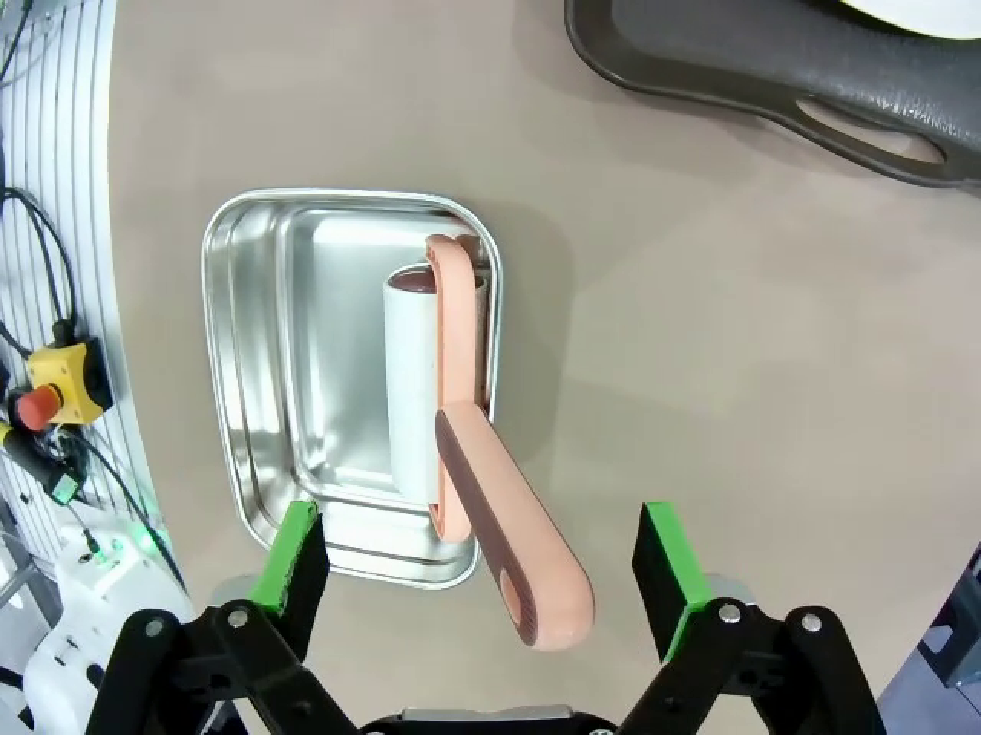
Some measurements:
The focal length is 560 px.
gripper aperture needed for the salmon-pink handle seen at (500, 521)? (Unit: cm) Approximately 2.1 cm.
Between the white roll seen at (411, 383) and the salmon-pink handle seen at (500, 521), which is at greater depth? The white roll is more distant.
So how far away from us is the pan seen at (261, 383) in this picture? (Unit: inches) 10.5 in from the camera.
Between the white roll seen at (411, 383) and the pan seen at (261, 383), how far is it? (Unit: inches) Straight line: 3.6 in.
